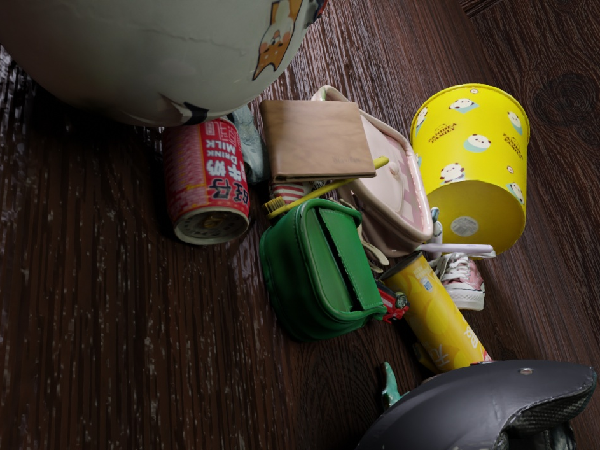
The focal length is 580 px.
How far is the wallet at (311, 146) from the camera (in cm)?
62.9
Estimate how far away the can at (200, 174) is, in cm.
48.9
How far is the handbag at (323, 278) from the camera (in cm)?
58.3
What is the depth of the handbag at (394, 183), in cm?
76.0
